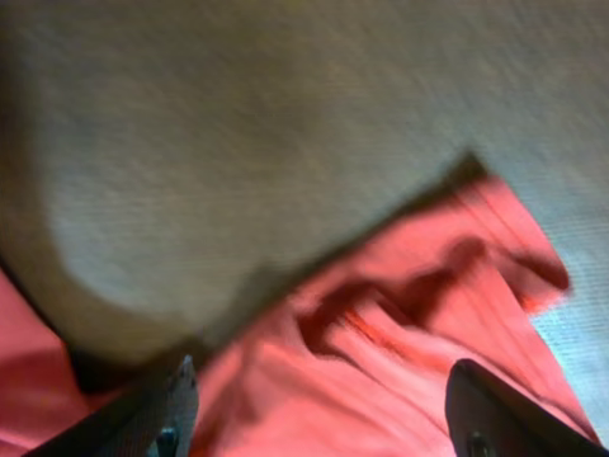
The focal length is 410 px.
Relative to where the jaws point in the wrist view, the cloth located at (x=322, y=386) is 49 millimetres down.
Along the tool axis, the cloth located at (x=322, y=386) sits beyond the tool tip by 45 millimetres.
